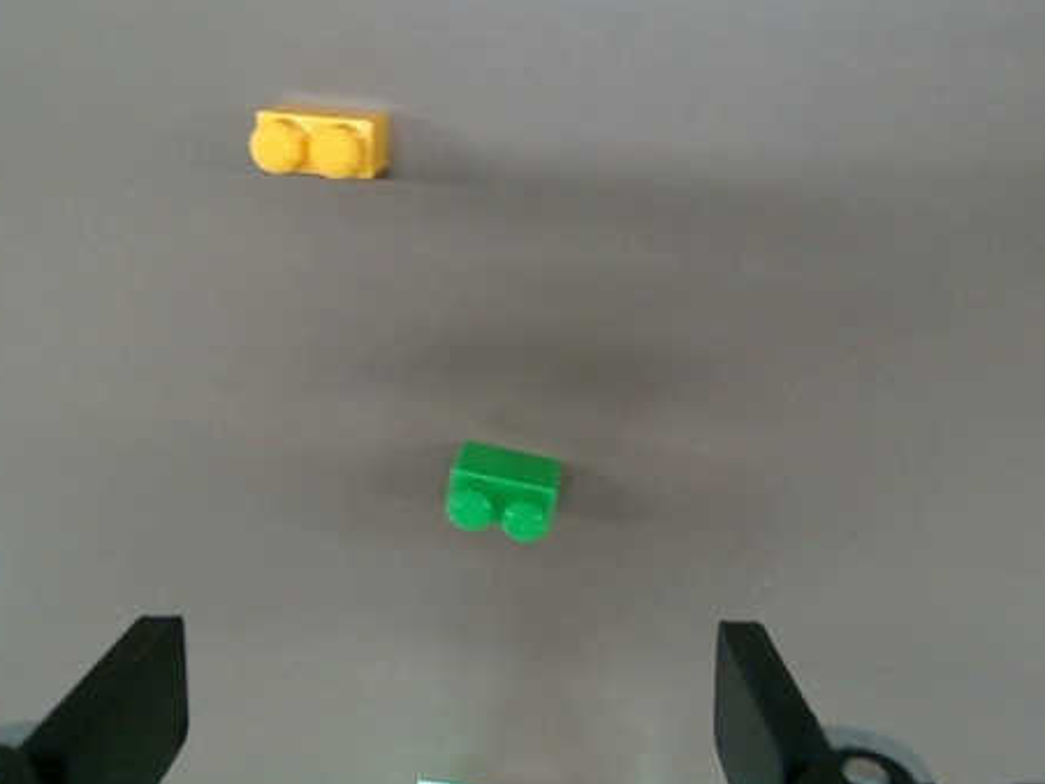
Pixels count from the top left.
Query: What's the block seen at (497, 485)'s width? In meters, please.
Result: Just about 0.062 metres.
